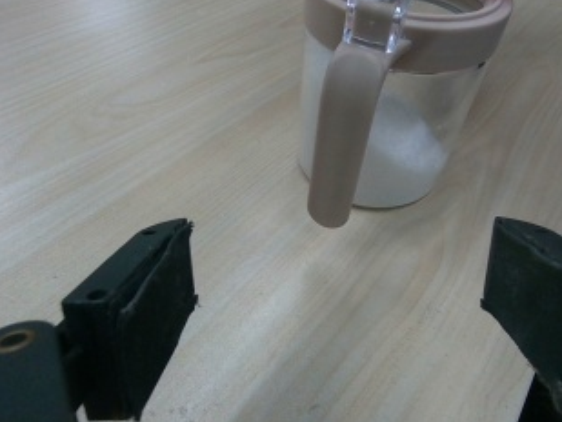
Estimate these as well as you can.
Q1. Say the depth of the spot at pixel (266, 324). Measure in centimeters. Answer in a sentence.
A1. In camera coordinates, the spot at pixel (266, 324) has a depth of 15.8 centimeters.

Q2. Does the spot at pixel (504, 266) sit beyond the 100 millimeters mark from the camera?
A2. no

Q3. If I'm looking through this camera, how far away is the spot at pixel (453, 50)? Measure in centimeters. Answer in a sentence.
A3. In camera coordinates, the spot at pixel (453, 50) has a depth of 13.0 centimeters.

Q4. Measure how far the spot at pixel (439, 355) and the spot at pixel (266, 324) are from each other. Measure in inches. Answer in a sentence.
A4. The distance from the spot at pixel (439, 355) to the spot at pixel (266, 324) is 2.7 inches.

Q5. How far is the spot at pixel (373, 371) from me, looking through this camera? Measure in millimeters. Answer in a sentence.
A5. Measured from the camera, the spot at pixel (373, 371) is 145 millimeters away.

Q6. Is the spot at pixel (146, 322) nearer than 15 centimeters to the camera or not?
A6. yes

